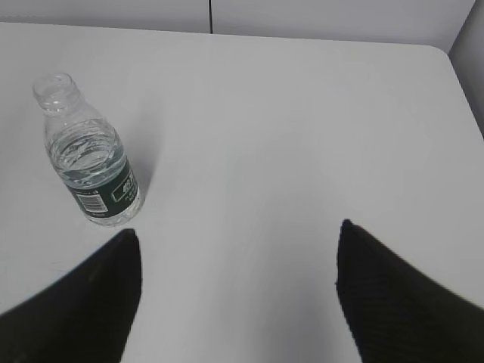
Grasp planning: width of the bottle? Roughly is fine. Tell me briefly.
Answer:
Approximately 6 cm.
Estimate how far from the lens the bottle is. Roughly is fine. Answer in a sentence.
Answer:
That's 31 cm.
